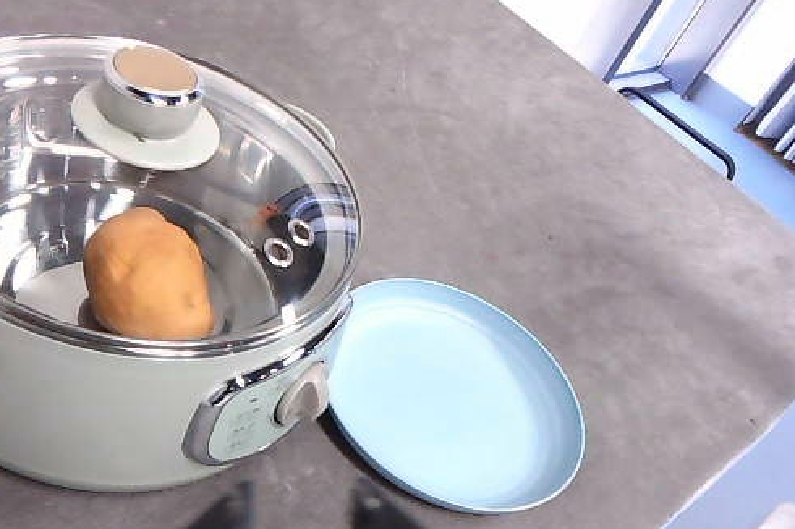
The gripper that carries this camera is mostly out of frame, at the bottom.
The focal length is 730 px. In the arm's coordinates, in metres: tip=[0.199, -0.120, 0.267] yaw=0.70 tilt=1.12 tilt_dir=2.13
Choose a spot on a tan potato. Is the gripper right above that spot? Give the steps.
Tan potato: pixel (148, 275)
Going straight down, the gripper lands: below the image
Gap right in the image: about -0.040 m
Gap up in the image: about 0.216 m
Image right, in the arm's axes = (cos(yaw), sin(yaw)) = (cos(0.70), sin(0.70)) = (0.765, 0.644)
Image up, in the arm's axes = (-sin(yaw), cos(yaw)) = (-0.644, 0.765)
Move = gap right * image right + gap up * image up = -0.040 * (0.765, 0.644) + 0.216 * (-0.644, 0.765) = (-0.170, 0.139) m
Target = tip + move = (0.199, -0.120) + (-0.170, 0.139) = (0.029, 0.019) m
Distance to move = sqrt((-0.170)^2 + 0.139^2) = 0.220 m
Lined up (within 0.02 m)? 0.220 >= 0.02, so no
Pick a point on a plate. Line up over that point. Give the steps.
Plate: pixel (462, 395)
Going straight down, the gripper lands: below the image
Gap right in the image: about 0.190 m
Gap up in the image: about 0.269 m
Image right, in the arm's axes = (cos(yaw), sin(yaw)) = (cos(0.70), sin(0.70)) = (0.765, 0.644)
Image up, in the arm's axes = (-sin(yaw), cos(yaw)) = (-0.644, 0.765)
Move = gap right * image right + gap up * image up = 0.190 * (0.765, 0.644) + 0.269 * (-0.644, 0.765) = (-0.028, 0.328) m
Target = tip + move = (0.199, -0.120) + (-0.028, 0.328) = (0.171, 0.208) m
Distance to move = sqrt((-0.028)^2 + 0.328^2) = 0.329 m
Lined up before the move (within 0.02 m)? 0.329 >= 0.02, so no
